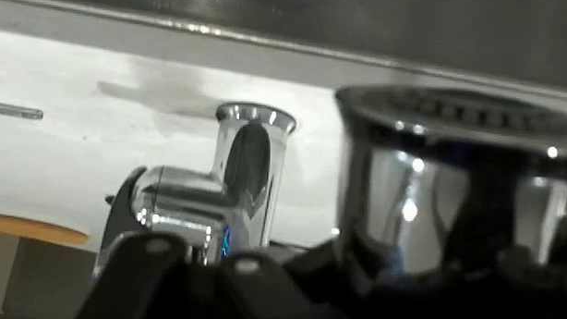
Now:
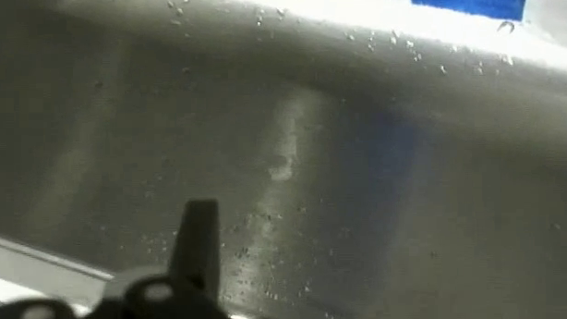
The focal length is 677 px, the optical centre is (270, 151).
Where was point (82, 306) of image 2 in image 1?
[10, 33]
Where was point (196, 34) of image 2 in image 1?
out of view
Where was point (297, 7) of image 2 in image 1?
out of view
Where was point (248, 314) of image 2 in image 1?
[192, 20]
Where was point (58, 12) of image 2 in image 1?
out of view
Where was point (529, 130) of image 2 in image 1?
out of view
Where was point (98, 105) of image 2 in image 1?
out of view
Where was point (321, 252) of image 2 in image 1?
out of view
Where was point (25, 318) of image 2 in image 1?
on the gripper
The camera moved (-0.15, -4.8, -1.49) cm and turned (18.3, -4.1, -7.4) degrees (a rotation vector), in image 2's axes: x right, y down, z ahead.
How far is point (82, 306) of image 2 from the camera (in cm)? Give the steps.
Same point in image 1: (10, 33)
Lens distortion: small
Without the rotation = (10, 33) rotated by (-18.3, 4.1, 7.4) degrees = (70, 222)
Shift in y = 222 - 306 = -84 px
Pixels from centre = 222 - 151 = 71 px
Depth = (focal length × move down - pixels from centre × move ahead) / shift = (677 × (-4.8) - 71 × (-1.49)) / (-84) = (-3249.6 - (-105.79)) / (-84) = -3143.81 / (-84) = 37.4 cm
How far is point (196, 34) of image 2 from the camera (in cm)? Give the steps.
Same point in image 1: out of view, so can't triangulate
Depth by eye ≈ 45.8 cm
